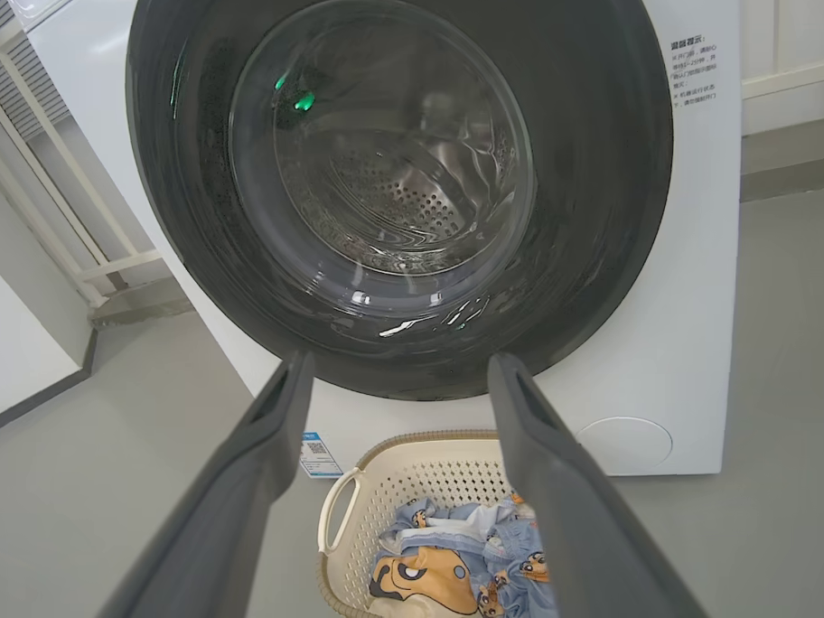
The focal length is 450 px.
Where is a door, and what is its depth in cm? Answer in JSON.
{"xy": [603, 148], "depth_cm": 31.5}
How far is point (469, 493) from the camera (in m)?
0.58
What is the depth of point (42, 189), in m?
1.57
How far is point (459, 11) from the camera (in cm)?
31.0
